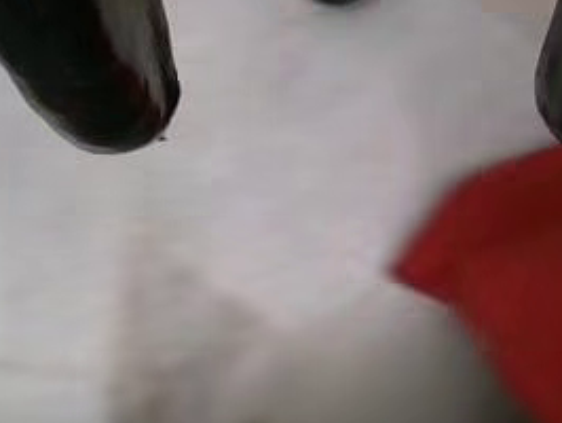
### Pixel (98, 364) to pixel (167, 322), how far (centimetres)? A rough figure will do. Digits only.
6

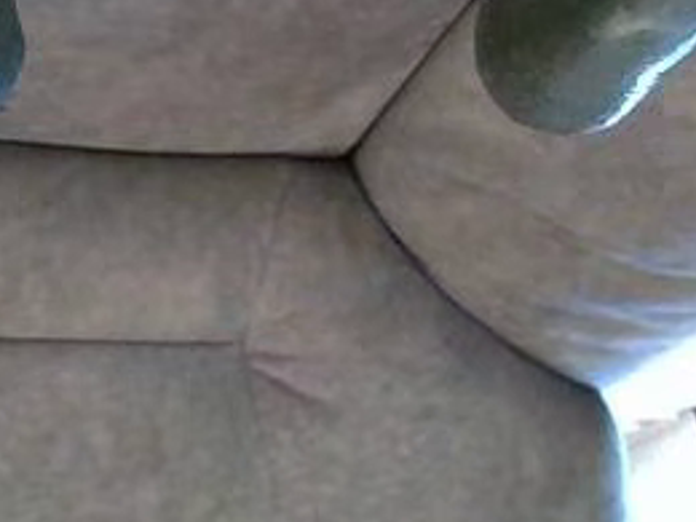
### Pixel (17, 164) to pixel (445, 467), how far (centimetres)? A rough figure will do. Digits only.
33

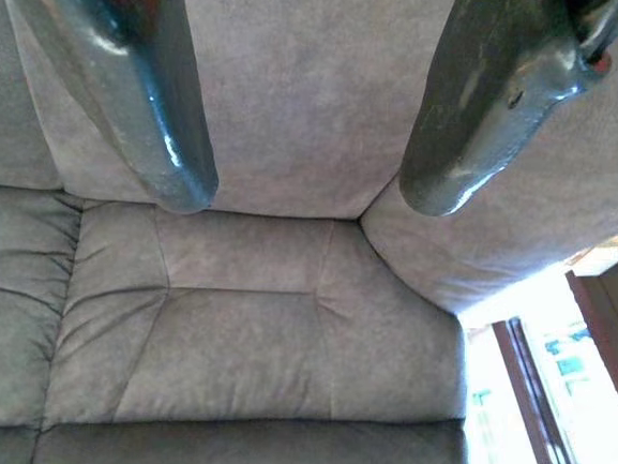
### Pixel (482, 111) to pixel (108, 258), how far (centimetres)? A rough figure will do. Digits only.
65

